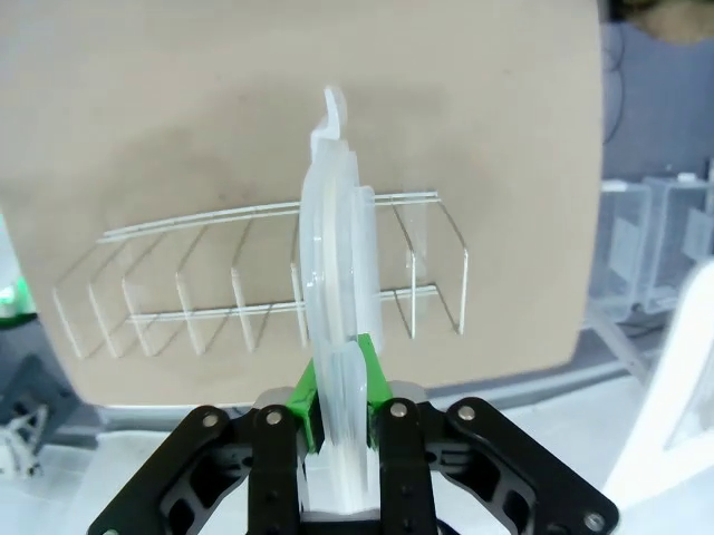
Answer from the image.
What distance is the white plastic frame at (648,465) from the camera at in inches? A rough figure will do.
22 inches
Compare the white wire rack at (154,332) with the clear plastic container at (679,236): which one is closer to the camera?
the white wire rack
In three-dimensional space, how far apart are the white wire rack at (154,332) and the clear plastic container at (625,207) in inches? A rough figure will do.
58 inches
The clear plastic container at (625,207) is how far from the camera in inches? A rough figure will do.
48 inches
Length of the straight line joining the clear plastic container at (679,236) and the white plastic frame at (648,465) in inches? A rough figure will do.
47 inches
